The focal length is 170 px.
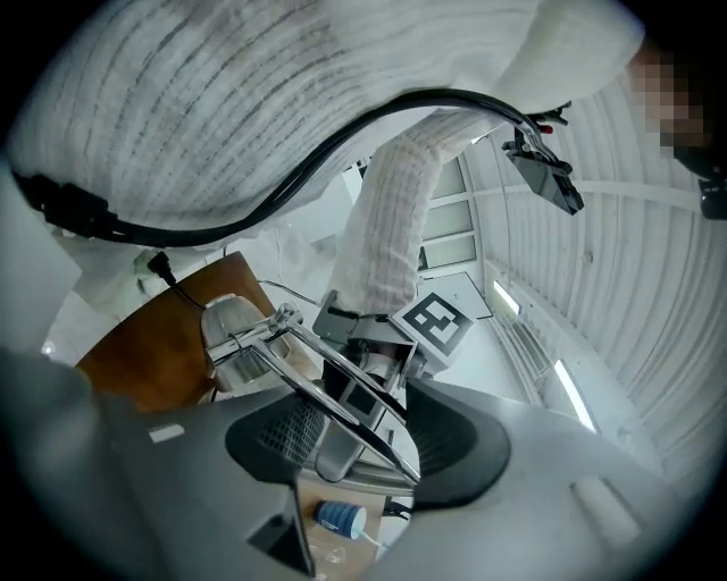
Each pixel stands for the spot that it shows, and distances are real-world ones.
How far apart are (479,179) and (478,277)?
2.49 meters

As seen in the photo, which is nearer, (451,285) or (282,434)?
(282,434)

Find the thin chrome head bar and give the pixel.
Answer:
(308, 386)

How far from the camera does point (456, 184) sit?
3.47 metres

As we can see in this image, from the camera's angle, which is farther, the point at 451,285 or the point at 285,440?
the point at 451,285

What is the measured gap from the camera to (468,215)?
369.7 cm

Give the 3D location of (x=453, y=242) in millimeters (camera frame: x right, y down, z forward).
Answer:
(2356, -1315, 4129)

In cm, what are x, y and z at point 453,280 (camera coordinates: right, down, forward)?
(140.2, -17.6, 250.9)

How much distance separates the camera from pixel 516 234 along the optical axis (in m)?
2.40

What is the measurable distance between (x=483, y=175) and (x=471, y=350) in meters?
3.69

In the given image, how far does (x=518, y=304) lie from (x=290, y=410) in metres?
3.50

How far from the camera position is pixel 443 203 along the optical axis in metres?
3.77

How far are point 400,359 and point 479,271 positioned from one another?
16.624ft

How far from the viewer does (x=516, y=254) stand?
8.443ft

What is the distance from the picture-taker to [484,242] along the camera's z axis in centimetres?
374.9

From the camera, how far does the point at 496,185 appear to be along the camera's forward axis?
95.51 inches

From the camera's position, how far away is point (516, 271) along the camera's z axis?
8.879 ft
